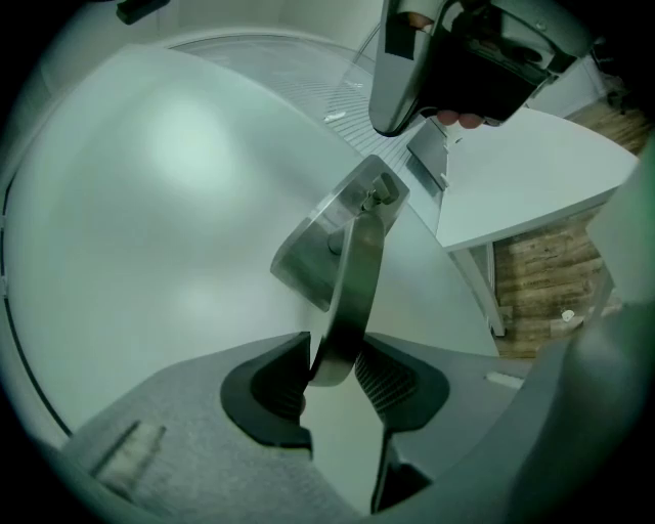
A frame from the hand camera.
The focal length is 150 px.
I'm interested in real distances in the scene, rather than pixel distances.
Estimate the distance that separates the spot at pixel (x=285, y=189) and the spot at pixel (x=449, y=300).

~56.2cm

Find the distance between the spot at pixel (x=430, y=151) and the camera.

~54.6cm

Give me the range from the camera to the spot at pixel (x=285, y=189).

~27.7cm

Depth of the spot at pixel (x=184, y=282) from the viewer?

~17.6cm

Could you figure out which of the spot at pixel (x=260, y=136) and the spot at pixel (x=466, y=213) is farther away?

the spot at pixel (x=466, y=213)

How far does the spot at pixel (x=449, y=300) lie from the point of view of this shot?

~41.6cm

